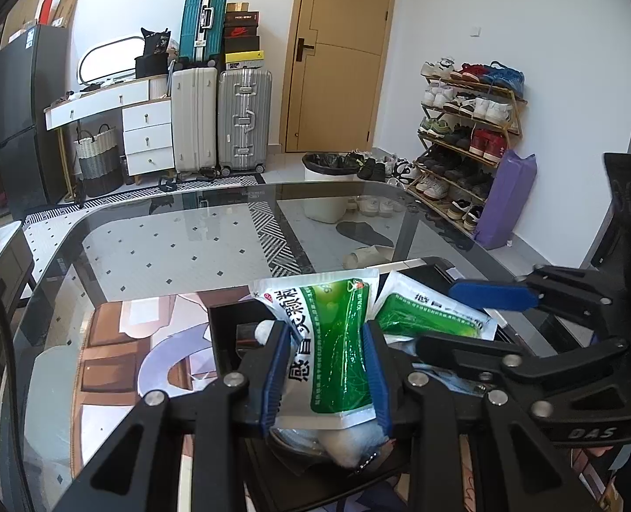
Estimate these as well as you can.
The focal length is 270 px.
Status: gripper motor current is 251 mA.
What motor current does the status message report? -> 251 mA
In the actual world, the black tray seen at <224, 335> is how far from the printed mat seen at <123, 361>, in centimetres? -> About 12.0cm.
Work out whether pixel <295, 211> or the green-and-white sachet seen at <331, 348> is the more distant one. -> Pixel <295, 211>.
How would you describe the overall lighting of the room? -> Bright and fairly even
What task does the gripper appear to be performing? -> Grasping a green-and-white packet
Which has the larger distance to the camera, the printed mat seen at <123, 361> or pixel <231, 54>? -> Pixel <231, 54>.
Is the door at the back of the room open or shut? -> The door is shut.
How far from the green-and-white sachet seen at <331, 348> is pixel <231, 54>, in centimetres? -> About 190.7cm.
